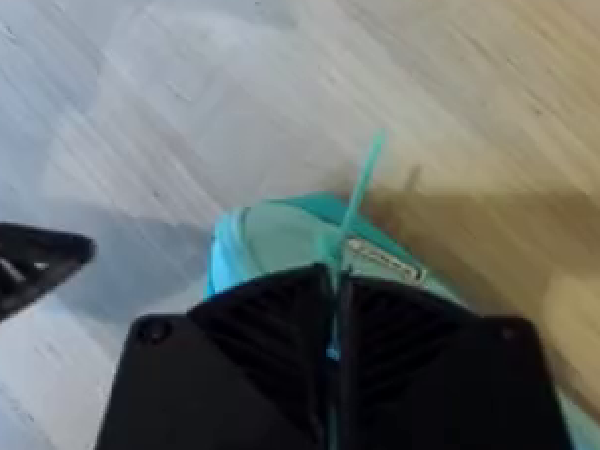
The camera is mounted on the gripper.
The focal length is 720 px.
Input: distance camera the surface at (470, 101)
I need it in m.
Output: Estimated at 0.305m.
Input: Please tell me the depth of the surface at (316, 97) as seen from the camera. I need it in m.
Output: I'd say 0.315m.
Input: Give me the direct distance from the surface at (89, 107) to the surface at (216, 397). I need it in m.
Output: roughly 0.237m
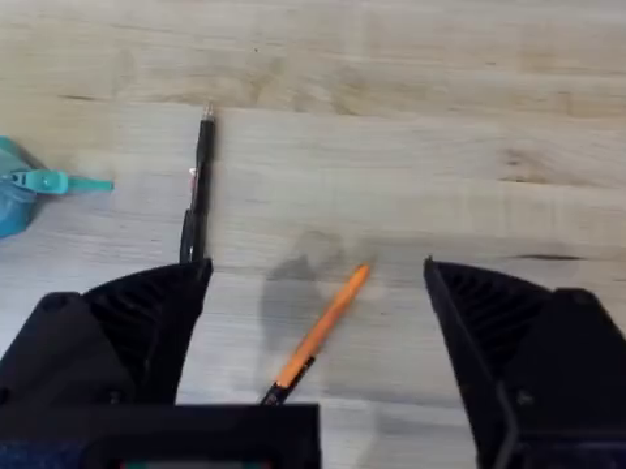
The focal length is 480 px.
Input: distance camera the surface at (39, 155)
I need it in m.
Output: Estimated at 0.396m.
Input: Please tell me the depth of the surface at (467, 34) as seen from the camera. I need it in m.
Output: I'd say 0.390m.
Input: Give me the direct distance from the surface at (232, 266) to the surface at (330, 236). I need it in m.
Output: roughly 0.082m
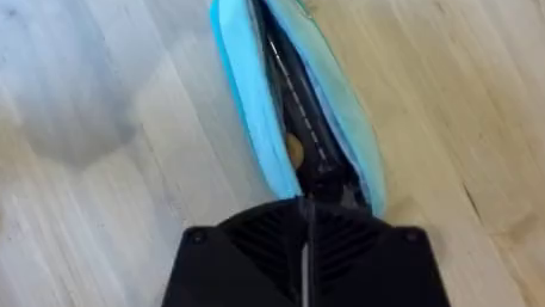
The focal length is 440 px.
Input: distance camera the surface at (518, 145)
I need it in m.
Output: Estimated at 0.369m.
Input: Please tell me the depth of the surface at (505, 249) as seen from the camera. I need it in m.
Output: I'd say 0.357m.
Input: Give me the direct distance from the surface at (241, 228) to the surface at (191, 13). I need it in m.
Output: roughly 0.276m
